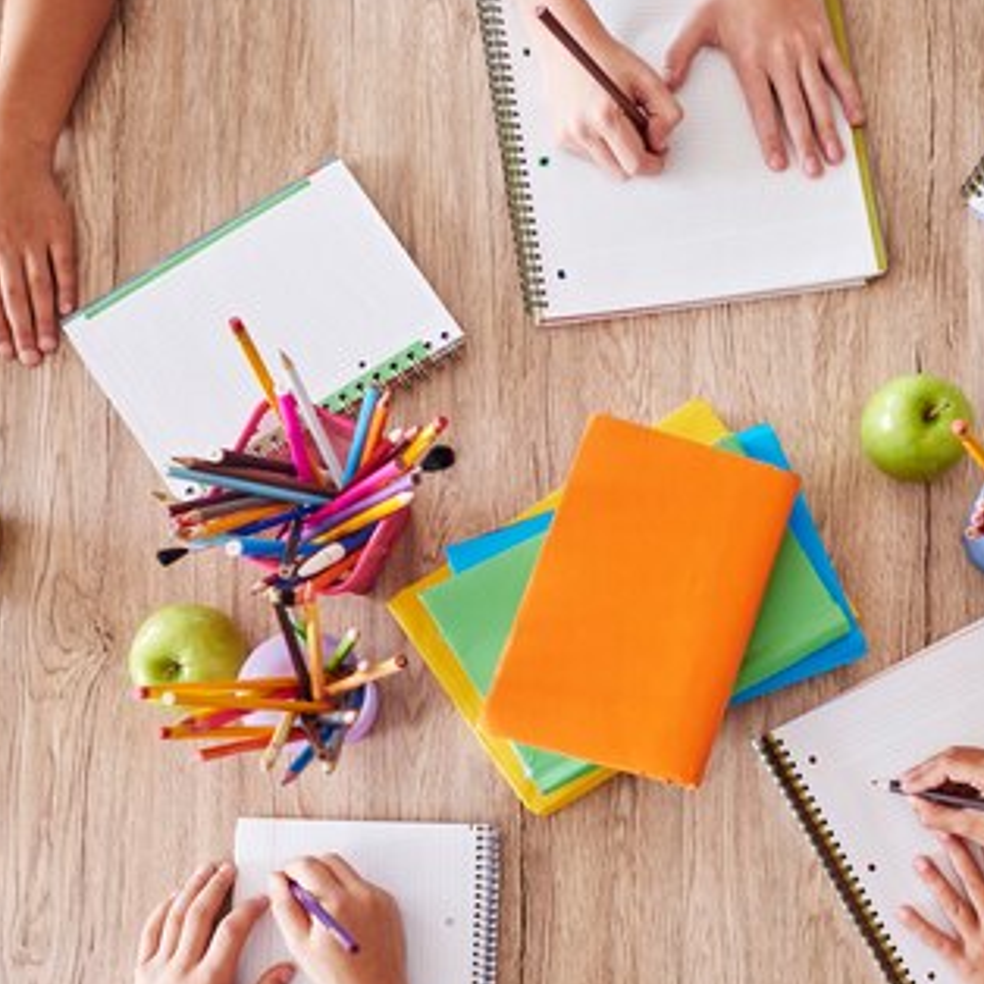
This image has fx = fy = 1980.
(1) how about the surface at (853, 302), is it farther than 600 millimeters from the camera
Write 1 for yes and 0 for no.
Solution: 1
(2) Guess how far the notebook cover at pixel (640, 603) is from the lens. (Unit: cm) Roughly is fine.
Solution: Its depth is about 119 centimeters.
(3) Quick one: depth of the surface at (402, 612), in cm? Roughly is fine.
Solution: About 126 centimeters.
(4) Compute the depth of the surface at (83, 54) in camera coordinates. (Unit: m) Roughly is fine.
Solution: I'd estimate 1.34 meters.
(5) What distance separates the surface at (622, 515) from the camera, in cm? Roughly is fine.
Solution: It's 120 centimeters away.
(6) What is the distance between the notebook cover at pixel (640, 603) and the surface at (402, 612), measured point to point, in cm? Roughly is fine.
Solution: approx 17 centimeters
